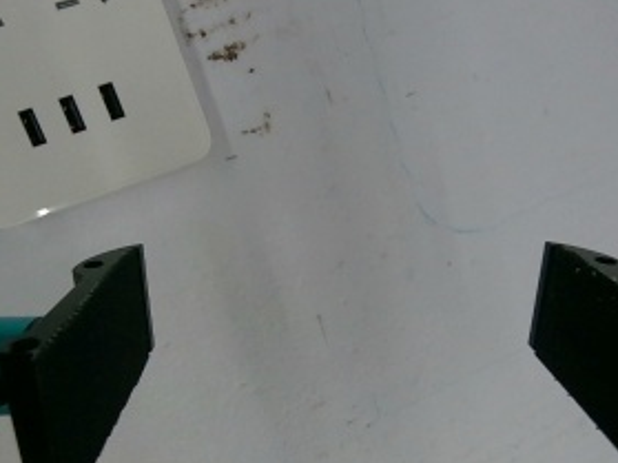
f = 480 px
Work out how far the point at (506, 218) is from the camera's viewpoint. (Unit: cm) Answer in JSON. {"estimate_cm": 24.4}
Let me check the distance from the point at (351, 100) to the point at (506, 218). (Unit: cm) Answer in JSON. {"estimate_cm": 9.9}
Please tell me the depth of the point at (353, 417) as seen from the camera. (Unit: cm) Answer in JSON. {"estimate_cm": 23.6}
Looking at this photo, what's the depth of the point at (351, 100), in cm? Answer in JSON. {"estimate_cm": 21.6}
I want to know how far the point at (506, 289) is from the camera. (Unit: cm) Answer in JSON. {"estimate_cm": 24.9}
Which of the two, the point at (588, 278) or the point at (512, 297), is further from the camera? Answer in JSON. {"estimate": "point at (512, 297)"}
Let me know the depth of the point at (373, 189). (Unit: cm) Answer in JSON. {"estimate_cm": 22.4}
